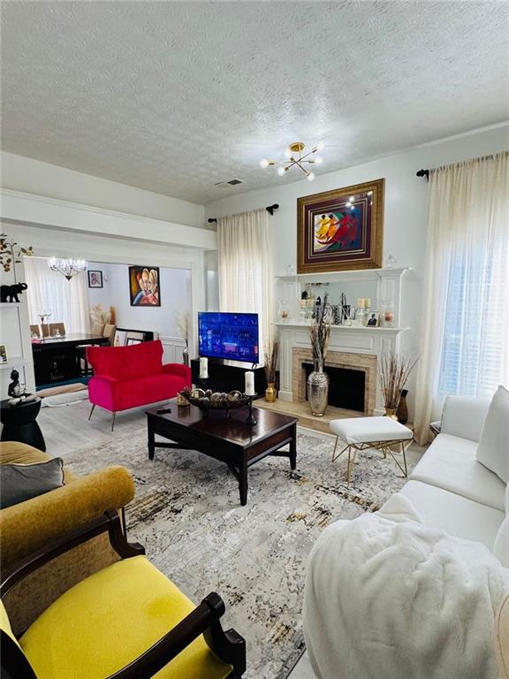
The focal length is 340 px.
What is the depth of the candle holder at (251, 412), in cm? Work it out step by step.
Edge pixels: (250, 395), (252, 425)
Real size ~ 25.9 cm
Size in the image = sqrt((252 - 250)**2 + (425 - 395)**2) = 30 px
Depth = focal length * real size / size in the image = 340 * 25.9 / 30 = 293.5 cm
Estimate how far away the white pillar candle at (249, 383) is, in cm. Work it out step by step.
Edge pixels: (249, 370), (249, 396)
Real size ~ 22.4 cm
Size in the image = 396 - 370 = 26 px
Depth = focal length * real size / size in the image = 340 * 22.4 / 26 = 292.9 cm
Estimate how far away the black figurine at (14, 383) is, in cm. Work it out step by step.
Edge pixels: (14, 369), (13, 397)
Real size ~ 27.3 cm
Size in the image = sqrt((14 - 13)**2 + (397 - 369)**2) = 28 px
Depth = focal length * real size / size in the image = 340 * 27.3 / 28 = 331.5 cm
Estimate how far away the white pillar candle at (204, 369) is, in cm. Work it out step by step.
Edge pixels: (203, 357), (203, 379)
Real size ~ 22.1 cm
Size in the image = 379 - 357 = 22 px
Depth = focal length * real size / size in the image = 340 * 22.1 / 22 = 341.5 cm
